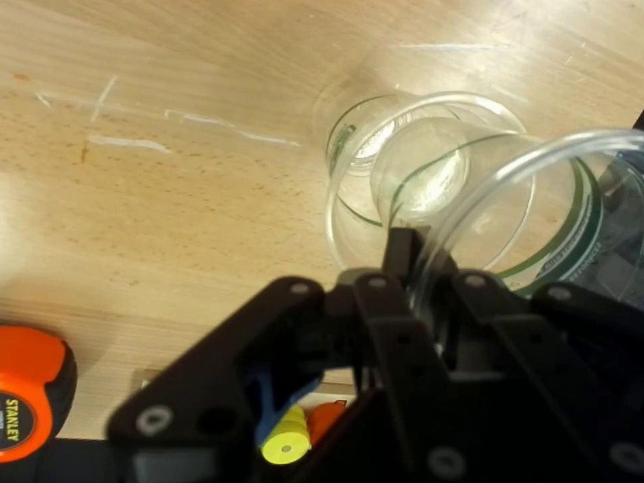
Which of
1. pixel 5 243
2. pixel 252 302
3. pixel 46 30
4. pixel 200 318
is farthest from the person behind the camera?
pixel 200 318

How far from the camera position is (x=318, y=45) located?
0.818 feet

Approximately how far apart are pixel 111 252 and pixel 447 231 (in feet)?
0.677

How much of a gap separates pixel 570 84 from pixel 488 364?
0.241 m

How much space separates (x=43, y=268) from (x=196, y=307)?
8.6 centimetres

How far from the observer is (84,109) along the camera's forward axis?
9.55 inches

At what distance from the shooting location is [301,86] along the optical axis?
0.257 m

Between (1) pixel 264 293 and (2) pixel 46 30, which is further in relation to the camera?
(2) pixel 46 30

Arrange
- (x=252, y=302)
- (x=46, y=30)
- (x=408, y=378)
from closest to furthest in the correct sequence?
(x=408, y=378) → (x=252, y=302) → (x=46, y=30)

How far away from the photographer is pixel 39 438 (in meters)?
0.262

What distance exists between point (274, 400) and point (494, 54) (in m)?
0.236

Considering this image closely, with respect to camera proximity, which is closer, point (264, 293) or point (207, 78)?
point (264, 293)

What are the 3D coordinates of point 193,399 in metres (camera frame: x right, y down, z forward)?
(-0.022, 0.027, 0.084)

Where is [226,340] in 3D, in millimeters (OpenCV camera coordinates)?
(-19, 20, 101)

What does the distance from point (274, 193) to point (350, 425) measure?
0.209 metres

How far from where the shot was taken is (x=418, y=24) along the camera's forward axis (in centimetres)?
25.4

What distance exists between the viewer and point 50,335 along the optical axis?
0.283 metres

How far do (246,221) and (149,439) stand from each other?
0.213m

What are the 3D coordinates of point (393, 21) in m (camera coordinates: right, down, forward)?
(0.037, -0.112, 0.251)

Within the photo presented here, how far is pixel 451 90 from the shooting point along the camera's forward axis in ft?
0.891

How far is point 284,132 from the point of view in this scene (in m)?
0.265

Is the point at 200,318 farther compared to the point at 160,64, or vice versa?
the point at 200,318

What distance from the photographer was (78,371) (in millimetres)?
311
